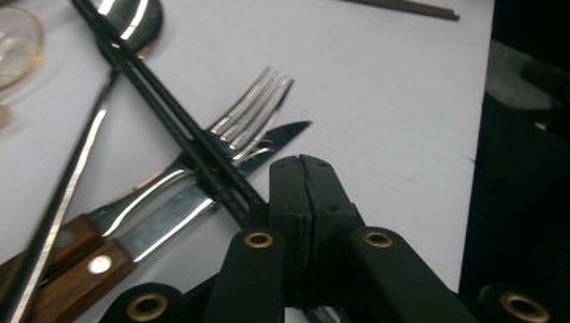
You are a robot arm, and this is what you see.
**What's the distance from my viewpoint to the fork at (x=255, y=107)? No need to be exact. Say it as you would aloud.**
One hundred seventy-nine millimetres.

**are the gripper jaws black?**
Yes, the gripper jaws are black.

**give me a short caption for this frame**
Black gripper above a pile of cutlery on a white tabletop.

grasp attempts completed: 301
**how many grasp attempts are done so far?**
301 grasp attempts

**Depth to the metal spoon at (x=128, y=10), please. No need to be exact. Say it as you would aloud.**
One hundred seventy-five millimetres.

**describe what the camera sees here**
A black gripper is over a white surface with a fork, a knife, a spoon and long dark sticks like chopsticks lying across each other on the left.

